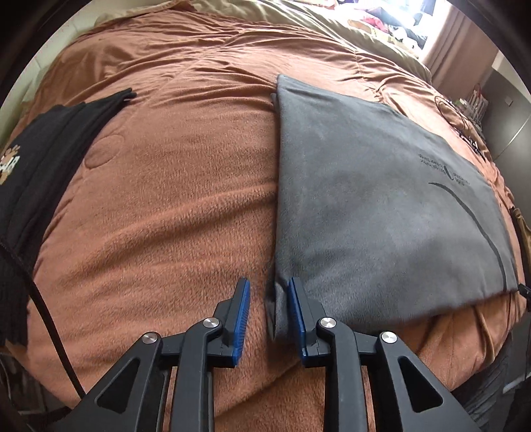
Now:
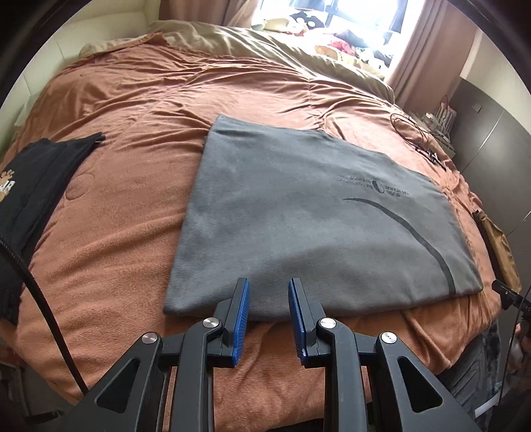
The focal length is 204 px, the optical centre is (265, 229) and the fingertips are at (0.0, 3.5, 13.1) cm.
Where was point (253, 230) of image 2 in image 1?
[364, 214]
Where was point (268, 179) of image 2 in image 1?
[359, 151]
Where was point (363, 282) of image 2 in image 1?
[458, 277]
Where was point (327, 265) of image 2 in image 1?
[435, 258]
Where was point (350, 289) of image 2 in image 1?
[453, 284]
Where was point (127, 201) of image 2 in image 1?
[180, 165]
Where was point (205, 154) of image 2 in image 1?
[284, 113]
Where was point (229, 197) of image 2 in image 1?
[327, 169]
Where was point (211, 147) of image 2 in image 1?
[289, 105]
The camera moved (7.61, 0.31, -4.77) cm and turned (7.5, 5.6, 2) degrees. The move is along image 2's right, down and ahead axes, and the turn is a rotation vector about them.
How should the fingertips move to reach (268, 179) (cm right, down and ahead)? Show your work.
Same point in image 1: (359, 151)
Lens distortion: too large to triangulate
Depth ≈ 25.1 cm
Right of the camera ≈ 0.3 cm
Down from the camera ≈ -6.3 cm
From the fingertips = (right, down, depth) − fingertips = (0.3, -6.3, 25.1) − (0.0, 3.5, 13.1) = (0.3, -9.8, 12.0) cm
Between the fingers? no
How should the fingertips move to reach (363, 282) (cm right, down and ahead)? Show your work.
Same point in image 1: (458, 277)
Lens distortion: too large to triangulate
Depth ≈ 18.8 cm
Right of the camera ≈ 10.0 cm
Down from the camera ≈ 5.5 cm
From the fingertips = (right, down, depth) − fingertips = (10.0, 5.5, 18.8) − (0.0, 3.5, 13.1) = (10.0, 2.0, 5.7) cm
Between the fingers? no
